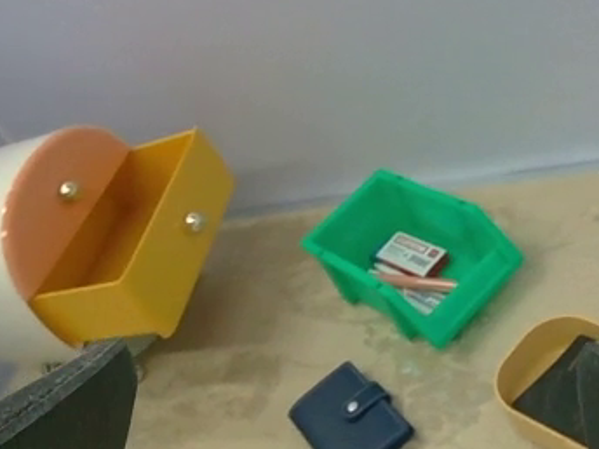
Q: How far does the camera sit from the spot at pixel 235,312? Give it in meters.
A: I'd estimate 0.848 m.
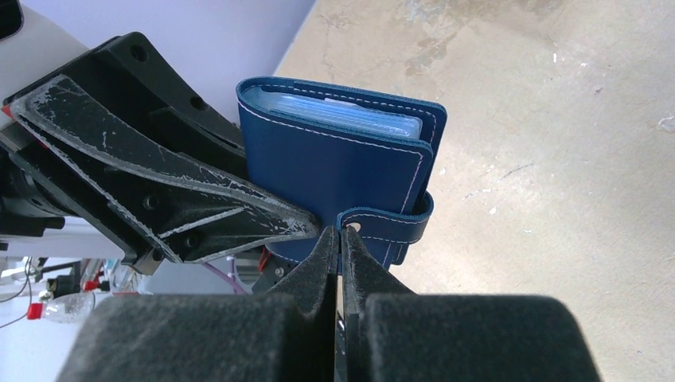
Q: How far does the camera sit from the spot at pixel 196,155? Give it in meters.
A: I'd estimate 0.169 m.
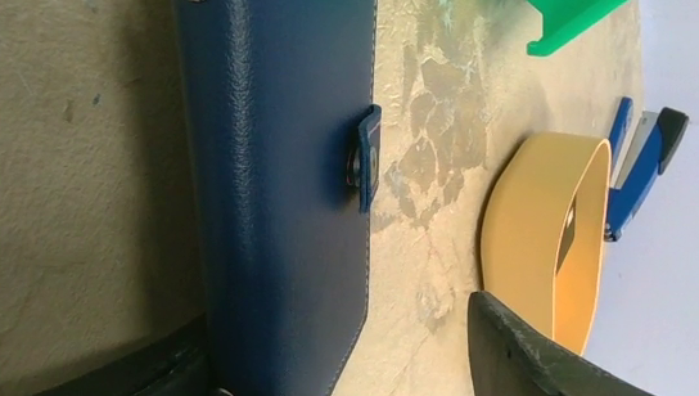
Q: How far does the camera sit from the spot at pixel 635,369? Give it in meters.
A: I'd estimate 0.636 m.
